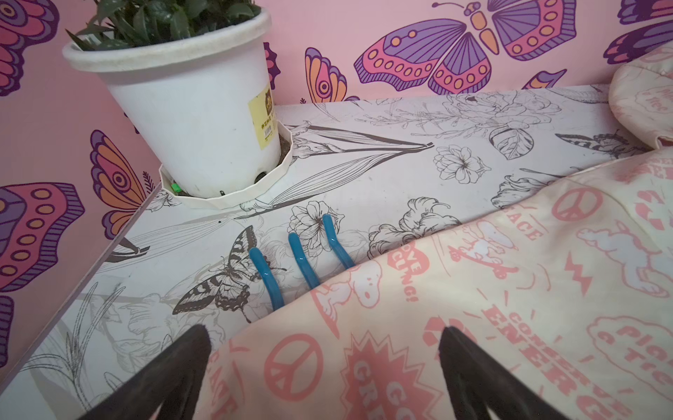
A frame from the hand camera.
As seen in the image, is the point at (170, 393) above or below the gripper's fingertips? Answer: below
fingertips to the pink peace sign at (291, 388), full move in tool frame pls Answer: 1.8 cm to the left, 4.4 cm down, 0.6 cm forward
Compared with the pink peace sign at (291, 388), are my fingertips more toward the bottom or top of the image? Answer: top
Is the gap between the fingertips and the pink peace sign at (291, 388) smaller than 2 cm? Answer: no
